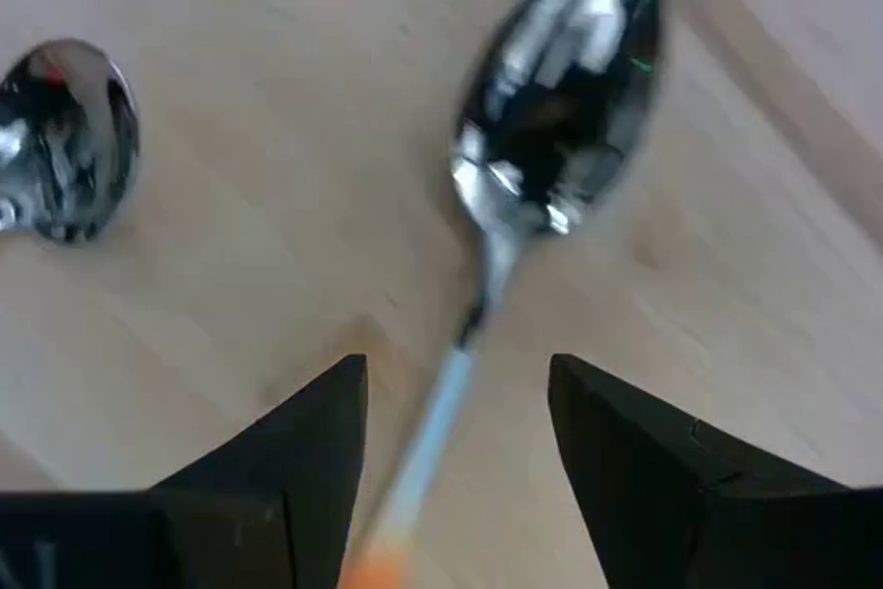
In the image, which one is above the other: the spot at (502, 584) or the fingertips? the fingertips
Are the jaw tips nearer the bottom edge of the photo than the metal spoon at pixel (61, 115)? yes
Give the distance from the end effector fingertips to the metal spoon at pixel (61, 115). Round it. 4 inches
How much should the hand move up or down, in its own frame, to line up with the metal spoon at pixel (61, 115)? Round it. up: 2 inches
